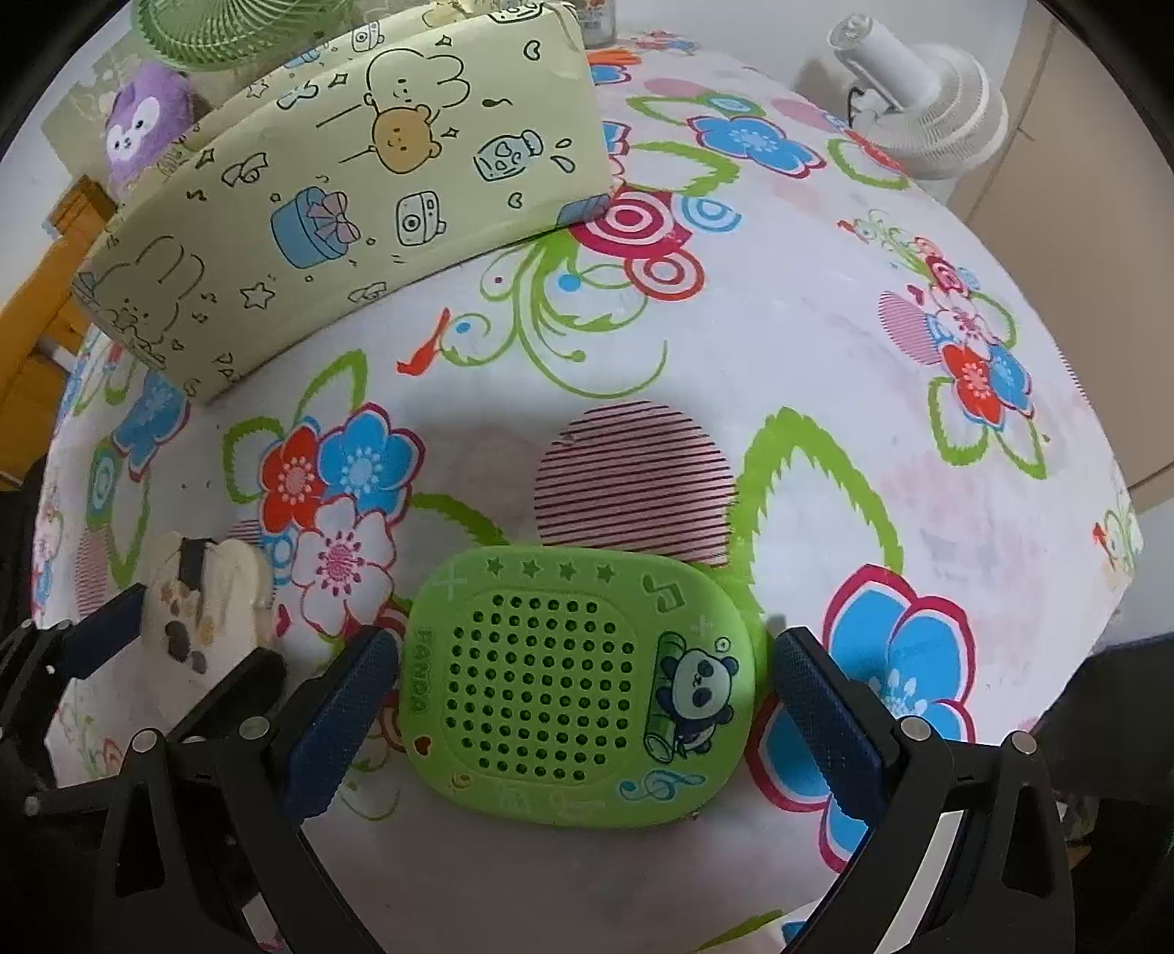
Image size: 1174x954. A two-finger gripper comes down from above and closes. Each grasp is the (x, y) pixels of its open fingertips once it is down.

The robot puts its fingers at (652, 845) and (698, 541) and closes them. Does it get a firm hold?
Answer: Yes

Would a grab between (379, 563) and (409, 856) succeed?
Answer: No

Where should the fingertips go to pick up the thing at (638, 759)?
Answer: [[554, 843], [593, 522]]

